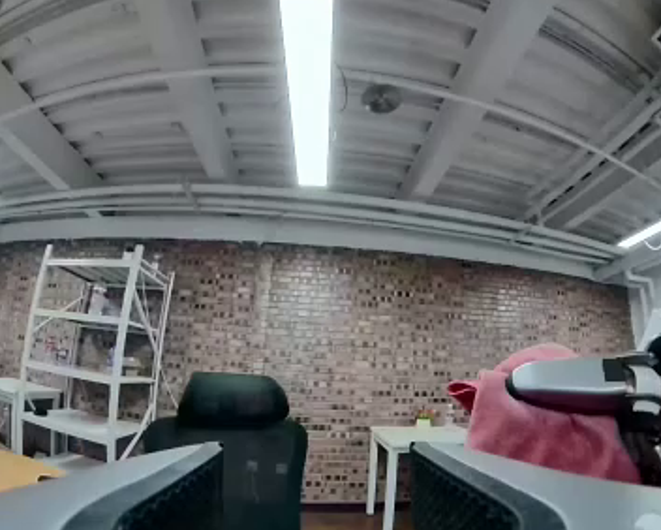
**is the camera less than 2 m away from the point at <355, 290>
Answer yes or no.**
no

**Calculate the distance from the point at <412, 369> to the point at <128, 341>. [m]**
around 2.55 m

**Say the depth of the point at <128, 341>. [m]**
around 2.12 m

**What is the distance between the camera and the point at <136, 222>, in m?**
around 2.58 m

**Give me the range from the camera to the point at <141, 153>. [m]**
around 2.28 m

